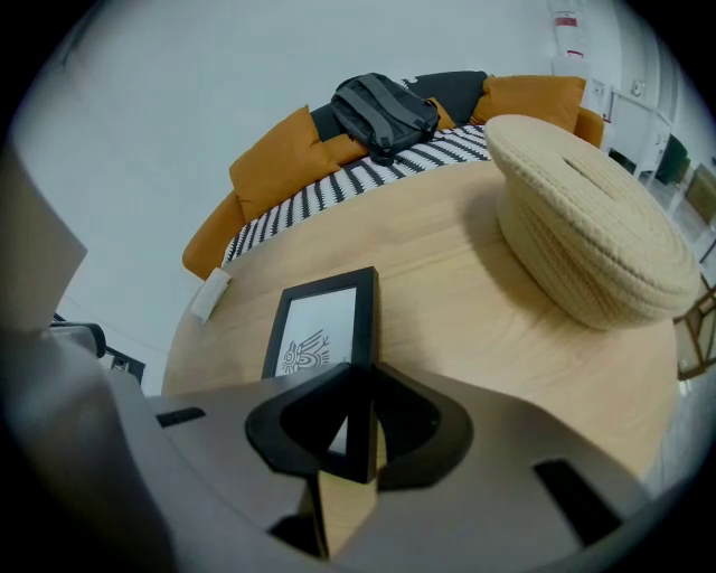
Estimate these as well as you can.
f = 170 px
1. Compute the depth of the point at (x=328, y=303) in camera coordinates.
14.7cm
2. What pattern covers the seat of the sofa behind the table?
It has a black and white zigzag-like striped pattern.
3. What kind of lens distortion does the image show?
Fisheye distortion with dark corners
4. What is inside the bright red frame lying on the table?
The frame is black, not red, and it holds a white sheet with a dark line drawing.
